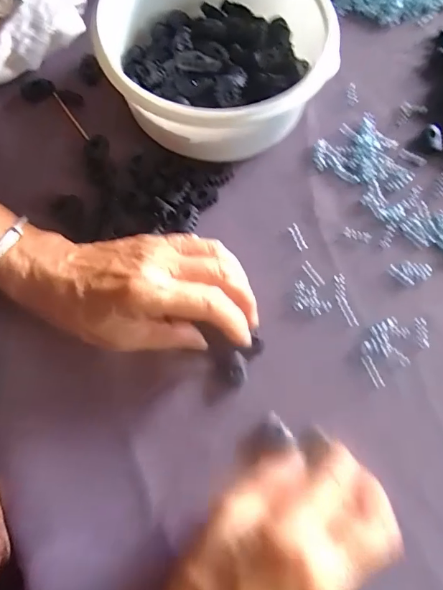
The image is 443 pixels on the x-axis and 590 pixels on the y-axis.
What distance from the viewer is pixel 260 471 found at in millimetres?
262

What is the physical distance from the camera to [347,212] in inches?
12.99

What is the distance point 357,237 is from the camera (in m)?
0.322

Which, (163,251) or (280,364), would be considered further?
(280,364)

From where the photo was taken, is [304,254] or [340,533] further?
[304,254]

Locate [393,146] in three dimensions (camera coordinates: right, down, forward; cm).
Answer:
(13.9, -12.4, 33.5)

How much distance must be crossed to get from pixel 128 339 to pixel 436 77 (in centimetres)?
32.8

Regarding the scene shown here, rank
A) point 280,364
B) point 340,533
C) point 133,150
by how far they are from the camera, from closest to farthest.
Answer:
point 340,533 → point 280,364 → point 133,150

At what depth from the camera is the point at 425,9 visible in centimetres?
36.1

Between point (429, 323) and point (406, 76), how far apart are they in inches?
8.50

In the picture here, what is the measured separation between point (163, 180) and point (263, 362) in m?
0.151

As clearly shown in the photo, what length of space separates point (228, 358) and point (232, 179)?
13.4 centimetres

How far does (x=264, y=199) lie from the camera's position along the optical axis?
0.327m

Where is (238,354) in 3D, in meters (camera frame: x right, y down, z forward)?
(0.012, 0.035, 0.298)

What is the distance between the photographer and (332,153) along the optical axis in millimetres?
333

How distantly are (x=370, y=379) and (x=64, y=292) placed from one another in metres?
0.203

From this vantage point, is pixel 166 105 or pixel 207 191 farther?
pixel 207 191

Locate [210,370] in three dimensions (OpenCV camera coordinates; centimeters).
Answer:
(-0.6, 4.5, 29.9)

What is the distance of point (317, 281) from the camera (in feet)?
1.029

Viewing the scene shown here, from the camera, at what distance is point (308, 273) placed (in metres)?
0.314

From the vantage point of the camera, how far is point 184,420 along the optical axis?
295mm

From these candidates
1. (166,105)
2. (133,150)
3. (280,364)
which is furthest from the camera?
(133,150)

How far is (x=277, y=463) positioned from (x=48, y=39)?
0.355 meters
